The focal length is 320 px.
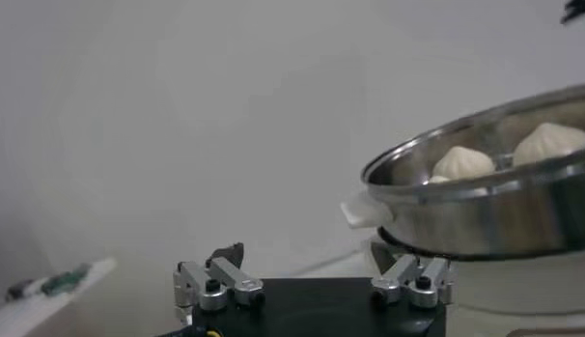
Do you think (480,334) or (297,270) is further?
(297,270)

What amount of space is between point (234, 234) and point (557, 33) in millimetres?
778

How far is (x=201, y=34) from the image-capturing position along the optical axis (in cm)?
63.4

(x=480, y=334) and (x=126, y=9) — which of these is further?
(x=126, y=9)

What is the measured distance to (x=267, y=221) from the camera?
2.286 ft

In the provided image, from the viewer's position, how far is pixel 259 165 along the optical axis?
675 mm

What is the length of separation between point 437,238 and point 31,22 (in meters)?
0.821

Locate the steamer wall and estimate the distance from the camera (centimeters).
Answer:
[491, 207], 24.7 centimeters

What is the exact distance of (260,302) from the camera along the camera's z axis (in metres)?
0.157

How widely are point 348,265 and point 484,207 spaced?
1.468ft

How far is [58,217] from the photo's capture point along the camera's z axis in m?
0.702

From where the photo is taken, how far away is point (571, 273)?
24.3 cm

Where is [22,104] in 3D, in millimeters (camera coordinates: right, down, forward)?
(-568, -134, 661)

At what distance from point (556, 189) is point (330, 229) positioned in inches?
19.61

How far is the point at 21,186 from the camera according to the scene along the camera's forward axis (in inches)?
27.21

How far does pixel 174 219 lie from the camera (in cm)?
69.8

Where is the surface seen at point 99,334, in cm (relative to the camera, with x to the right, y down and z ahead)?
(-46.5, 40.0, 74.9)
